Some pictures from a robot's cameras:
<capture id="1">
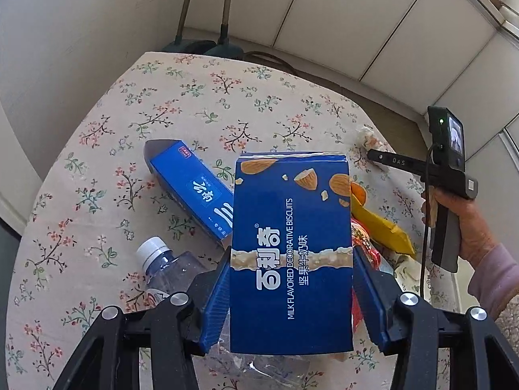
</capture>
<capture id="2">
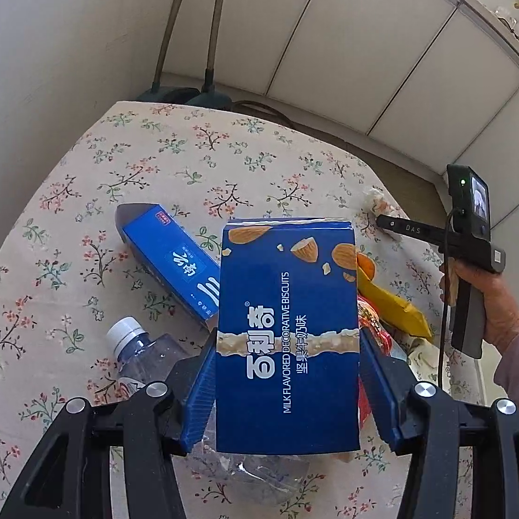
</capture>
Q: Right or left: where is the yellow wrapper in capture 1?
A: right
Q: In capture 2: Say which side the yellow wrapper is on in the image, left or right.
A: right
